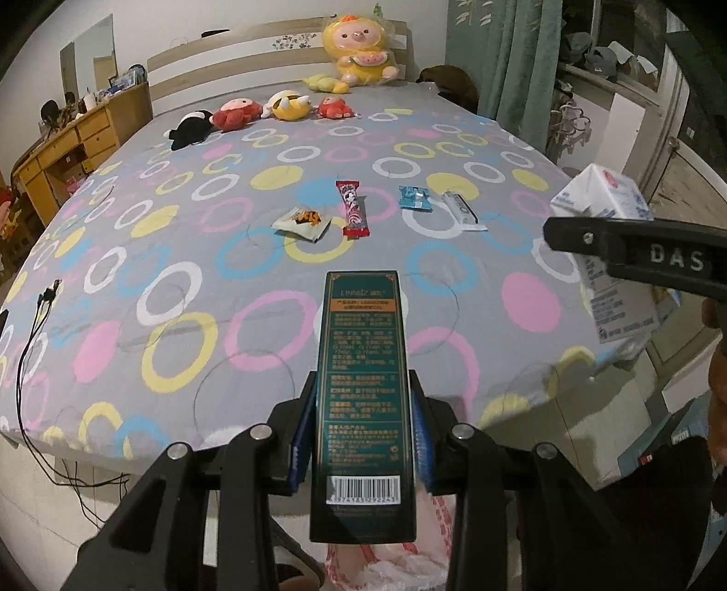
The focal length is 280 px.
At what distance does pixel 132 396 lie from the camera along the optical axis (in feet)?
0.738

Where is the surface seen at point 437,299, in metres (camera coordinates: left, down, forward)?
(-0.087, 0.005, 0.328)

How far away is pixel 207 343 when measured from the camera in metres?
0.276

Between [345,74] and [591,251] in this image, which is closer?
[591,251]

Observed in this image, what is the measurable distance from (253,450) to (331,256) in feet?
1.059

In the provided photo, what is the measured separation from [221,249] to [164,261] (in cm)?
10.4

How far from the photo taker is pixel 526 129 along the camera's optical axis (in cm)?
97.5

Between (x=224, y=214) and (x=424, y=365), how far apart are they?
16.10 inches

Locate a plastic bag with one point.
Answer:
(388, 560)

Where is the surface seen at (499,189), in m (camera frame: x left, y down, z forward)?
(-0.294, -0.234, 0.536)

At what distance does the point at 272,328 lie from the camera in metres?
0.293

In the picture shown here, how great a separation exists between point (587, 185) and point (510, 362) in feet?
0.747

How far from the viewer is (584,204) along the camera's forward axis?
4.00 inches

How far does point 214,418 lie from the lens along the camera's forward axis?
8.90 inches

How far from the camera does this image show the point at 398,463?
0.083 meters

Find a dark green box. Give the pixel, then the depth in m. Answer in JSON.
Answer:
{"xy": [362, 389], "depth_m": 0.101}

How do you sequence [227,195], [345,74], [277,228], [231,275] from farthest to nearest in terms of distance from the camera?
1. [345,74]
2. [227,195]
3. [277,228]
4. [231,275]

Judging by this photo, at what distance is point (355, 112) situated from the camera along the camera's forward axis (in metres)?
0.898

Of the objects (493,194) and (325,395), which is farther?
(493,194)
